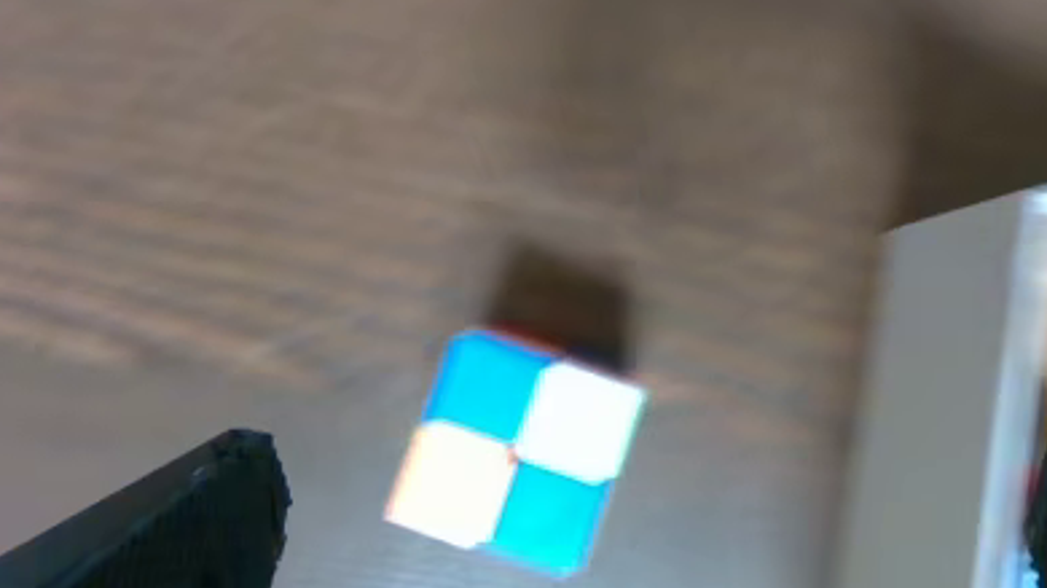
What width must the gripper clear to close on the coloured puzzle cube? (in mm) Return JSON.
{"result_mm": 52}

